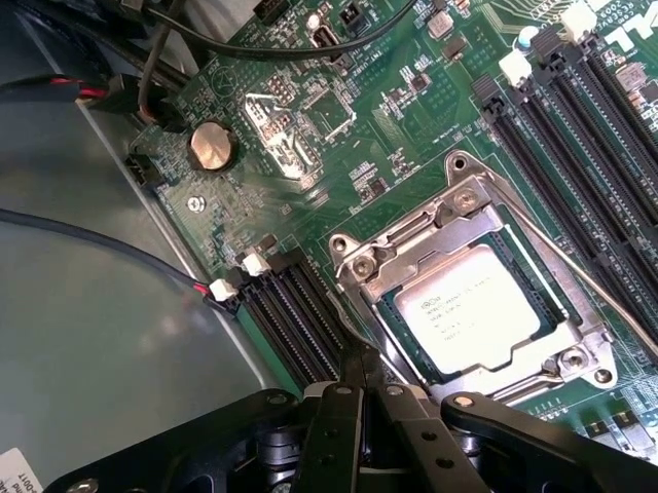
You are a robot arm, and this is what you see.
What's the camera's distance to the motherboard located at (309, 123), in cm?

Roughly 16.3 cm

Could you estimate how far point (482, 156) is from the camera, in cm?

Roughly 14.6 cm

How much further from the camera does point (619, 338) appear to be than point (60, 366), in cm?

Roughly 2.5 cm

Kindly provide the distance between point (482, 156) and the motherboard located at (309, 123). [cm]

Roughly 6.8 cm

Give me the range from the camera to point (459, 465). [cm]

Roughly 7.2 cm

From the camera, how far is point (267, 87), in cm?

Roughly 16.6 cm

